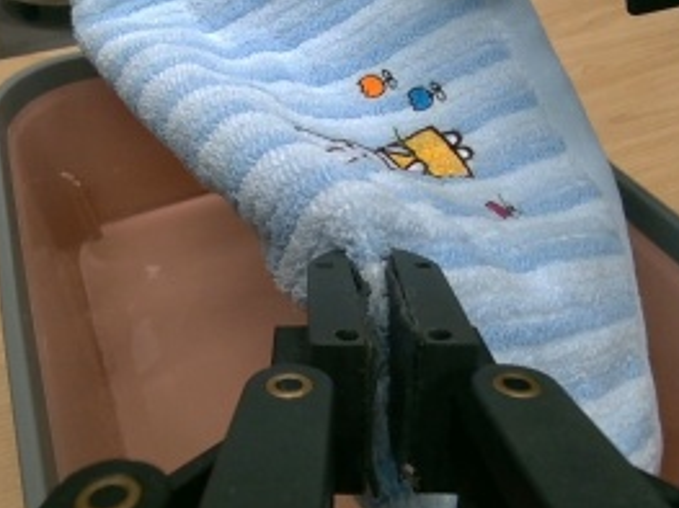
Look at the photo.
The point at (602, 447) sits 6.0 centimeters from the camera.
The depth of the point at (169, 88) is 15.9 centimeters.
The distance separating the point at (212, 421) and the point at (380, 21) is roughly 15.9 centimeters.
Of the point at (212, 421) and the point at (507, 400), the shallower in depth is the point at (507, 400).
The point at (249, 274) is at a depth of 26.8 centimeters.
